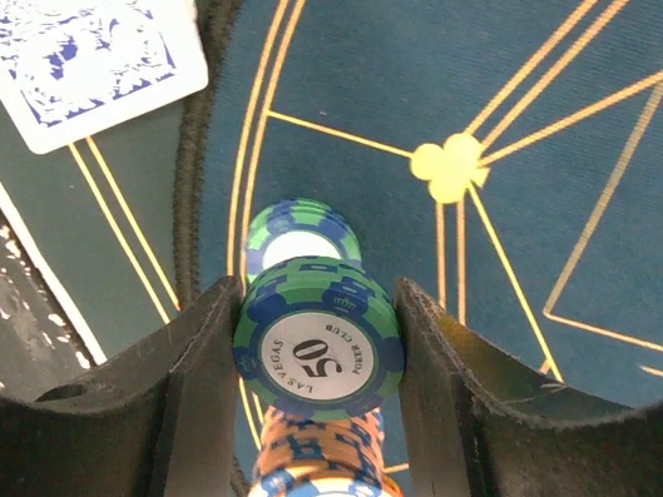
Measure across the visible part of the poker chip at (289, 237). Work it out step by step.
Physical span ≈ 3.6 cm
Edges: (247, 244), (351, 227)
Apparent span = √((351 - 247)² + (244 - 227)²) = 105 px
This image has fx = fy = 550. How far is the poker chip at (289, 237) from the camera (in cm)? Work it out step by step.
Depth = focal length · physical span / apparent span = 550 · 3.6 / 105 = 18.9 cm
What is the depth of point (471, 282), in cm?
19.8
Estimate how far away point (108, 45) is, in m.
0.160
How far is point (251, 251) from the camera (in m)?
0.187
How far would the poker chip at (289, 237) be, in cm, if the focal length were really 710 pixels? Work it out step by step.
Depth = focal length · physical span / apparent span = 710 · 3.6 / 105 = 24.3 cm
